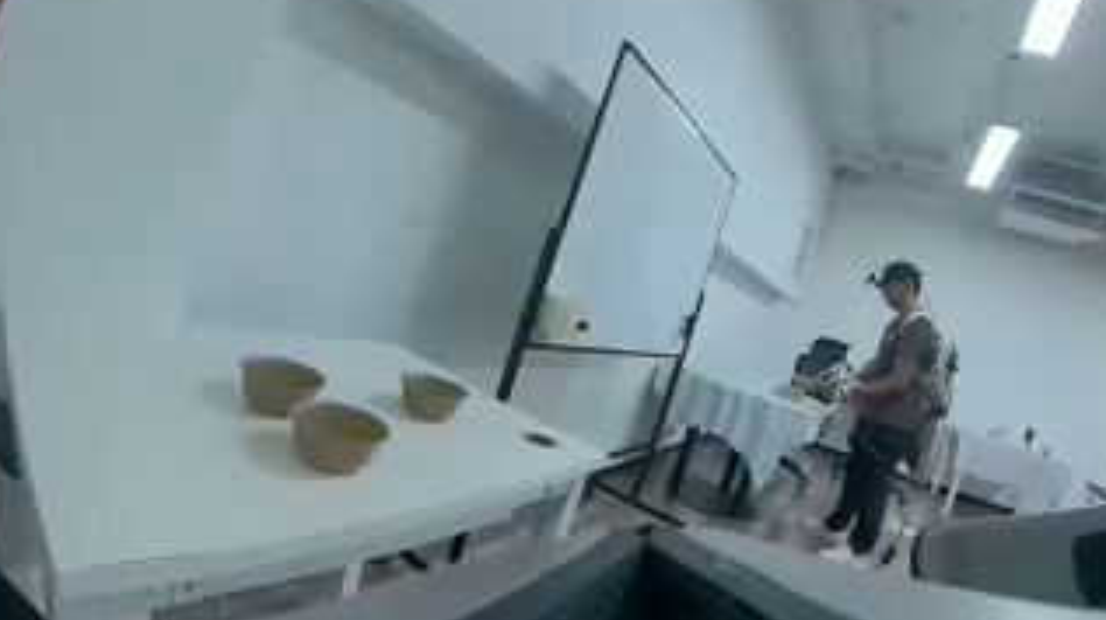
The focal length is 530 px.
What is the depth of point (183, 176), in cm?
67.5
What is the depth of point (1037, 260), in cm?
428.6
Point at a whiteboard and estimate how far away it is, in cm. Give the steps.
Location: (649, 204)
Opposite edges: (603, 343), (681, 110)
Size in the image = √((681 − 603)² + (343 − 110)²) = 246 px
Actual size ≈ 82.0 cm
Distance from the camera = focal length × actual size ÷ size in the image = 530 × 82.0 ÷ 246 = 176.7 cm
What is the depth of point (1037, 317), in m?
4.198
